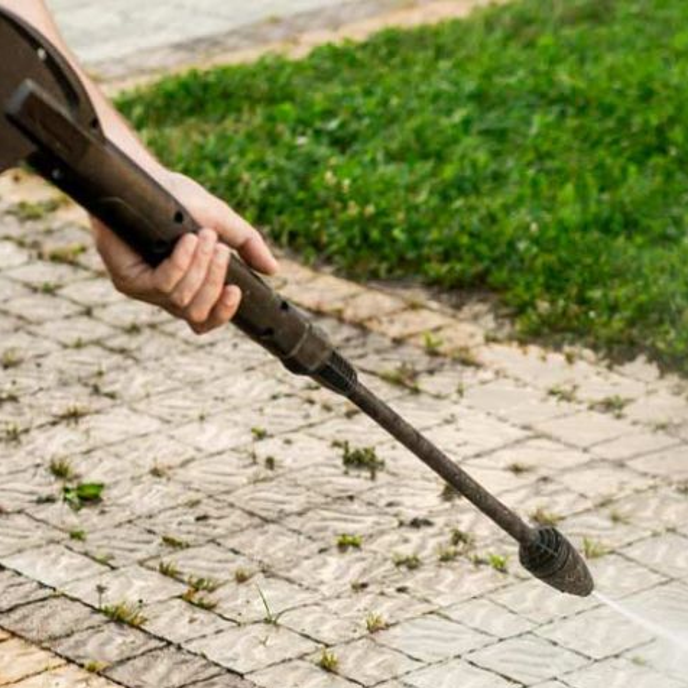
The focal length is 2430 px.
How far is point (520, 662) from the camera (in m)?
6.035
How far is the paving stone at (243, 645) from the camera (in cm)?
607.0
